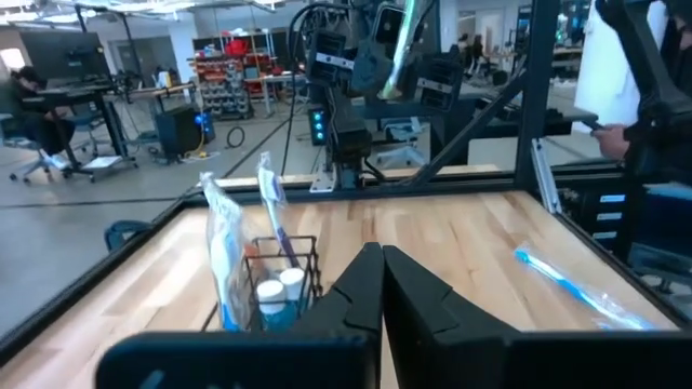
* **depth to the spot at pixel (469, 112):** 109.7 cm
* **shallower of the spot at pixel (584, 226) and the spot at pixel (539, 240):** the spot at pixel (539, 240)
* **farthest of the spot at pixel (207, 353) and the spot at pixel (331, 275):** the spot at pixel (331, 275)
* **depth of the spot at pixel (519, 322):** 39.6 cm
